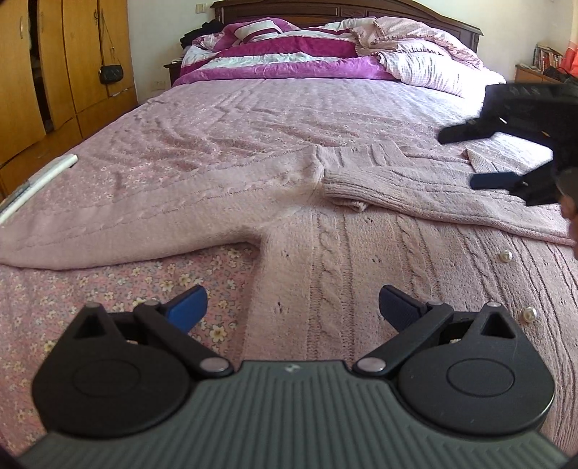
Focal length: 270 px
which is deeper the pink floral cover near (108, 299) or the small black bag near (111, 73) the small black bag
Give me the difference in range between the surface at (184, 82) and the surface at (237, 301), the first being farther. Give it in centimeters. approx. 93.2 cm
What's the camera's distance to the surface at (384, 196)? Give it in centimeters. approx. 25.8 cm
